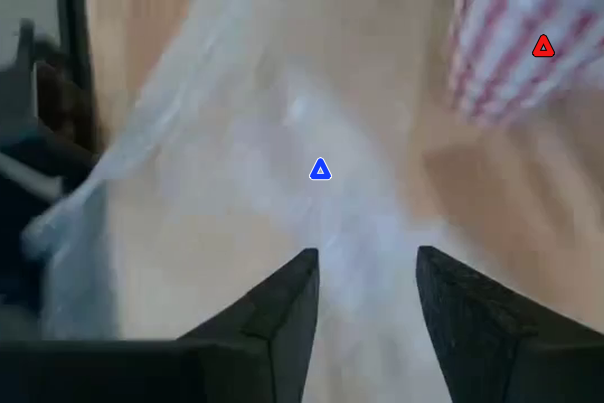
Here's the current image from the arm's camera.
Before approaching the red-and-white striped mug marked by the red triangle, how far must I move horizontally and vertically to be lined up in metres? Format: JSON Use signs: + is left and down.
{"left_m": -0.077, "down_m": -0.065}
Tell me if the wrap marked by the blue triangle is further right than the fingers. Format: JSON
{"value": false}
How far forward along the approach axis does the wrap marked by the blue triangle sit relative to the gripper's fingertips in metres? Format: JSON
{"value_m": 0.112}
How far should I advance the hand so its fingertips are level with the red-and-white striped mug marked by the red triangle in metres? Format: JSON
{"value_m": 0.075}
